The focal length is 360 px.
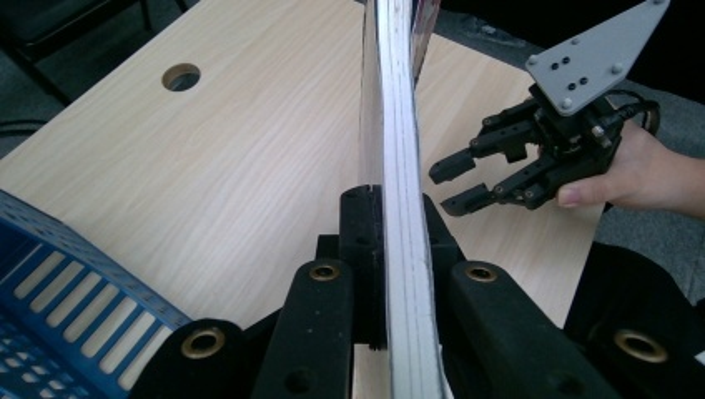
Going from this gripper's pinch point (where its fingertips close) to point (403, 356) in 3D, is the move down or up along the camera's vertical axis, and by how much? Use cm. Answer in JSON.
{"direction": "down", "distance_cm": 1.8}

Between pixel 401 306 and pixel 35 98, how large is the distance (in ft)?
5.718

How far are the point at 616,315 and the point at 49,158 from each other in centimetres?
64.9

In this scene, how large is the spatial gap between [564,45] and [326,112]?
0.889 feet

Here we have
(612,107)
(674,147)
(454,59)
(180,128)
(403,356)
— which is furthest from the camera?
(674,147)

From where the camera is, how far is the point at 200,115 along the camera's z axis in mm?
440

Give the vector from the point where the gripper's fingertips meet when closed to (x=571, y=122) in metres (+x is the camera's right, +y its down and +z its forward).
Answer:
(0.138, -0.060, 0.129)

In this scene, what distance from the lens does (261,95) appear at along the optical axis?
1.492 feet

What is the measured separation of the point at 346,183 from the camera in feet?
1.310

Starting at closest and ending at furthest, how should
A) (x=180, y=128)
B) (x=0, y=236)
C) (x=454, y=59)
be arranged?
(x=0, y=236), (x=180, y=128), (x=454, y=59)

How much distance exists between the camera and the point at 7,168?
1.334 feet

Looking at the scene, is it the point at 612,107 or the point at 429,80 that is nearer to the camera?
the point at 612,107

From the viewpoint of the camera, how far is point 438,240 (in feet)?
0.272

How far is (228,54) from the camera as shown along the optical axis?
48.7 centimetres

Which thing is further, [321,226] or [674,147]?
[674,147]

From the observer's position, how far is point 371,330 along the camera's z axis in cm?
8.3

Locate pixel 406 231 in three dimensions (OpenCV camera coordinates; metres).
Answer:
(0.010, 0.006, 0.069)

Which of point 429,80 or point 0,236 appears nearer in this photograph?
point 0,236

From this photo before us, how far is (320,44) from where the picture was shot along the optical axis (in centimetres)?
49.6

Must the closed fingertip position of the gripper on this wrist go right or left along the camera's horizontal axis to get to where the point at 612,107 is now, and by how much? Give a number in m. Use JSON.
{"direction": "right", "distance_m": 0.154}

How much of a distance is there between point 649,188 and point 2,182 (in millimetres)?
629

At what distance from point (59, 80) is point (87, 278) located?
1.368 meters

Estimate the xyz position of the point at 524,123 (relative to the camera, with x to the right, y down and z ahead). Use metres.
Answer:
(0.142, -0.063, 0.296)

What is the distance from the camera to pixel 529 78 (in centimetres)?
46.6

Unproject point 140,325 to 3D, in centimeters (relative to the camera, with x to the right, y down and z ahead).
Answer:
(-19.7, 11.6, 33.2)

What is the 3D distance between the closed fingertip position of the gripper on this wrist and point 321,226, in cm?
26.7

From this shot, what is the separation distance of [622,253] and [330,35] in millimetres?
465
